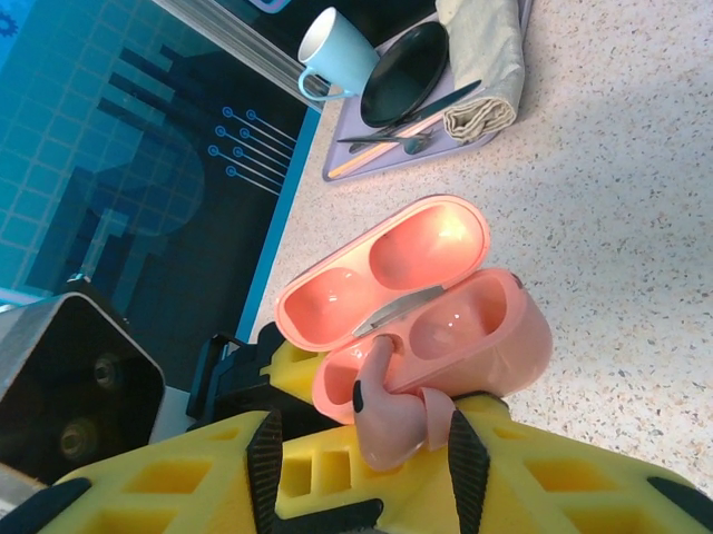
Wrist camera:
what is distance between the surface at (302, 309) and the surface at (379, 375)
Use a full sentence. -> The segment joining the surface at (302, 309) and the surface at (379, 375) has a length of 0.030 metres.
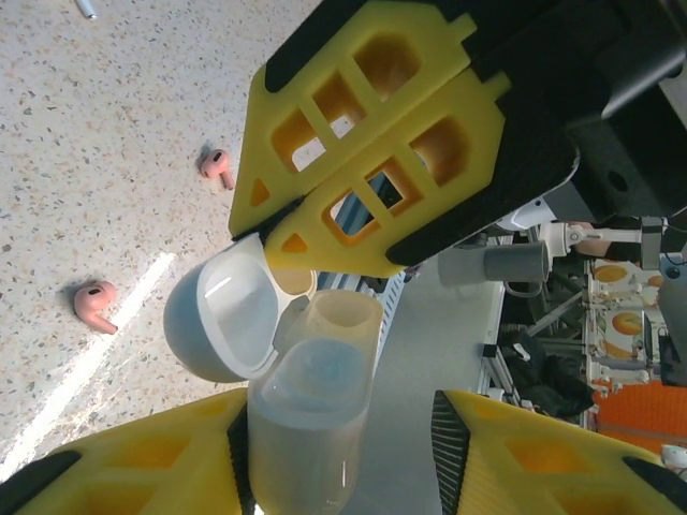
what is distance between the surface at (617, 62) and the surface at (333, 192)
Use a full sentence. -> The segment joining the surface at (617, 62) and the surface at (333, 192) has a length of 0.053 metres.
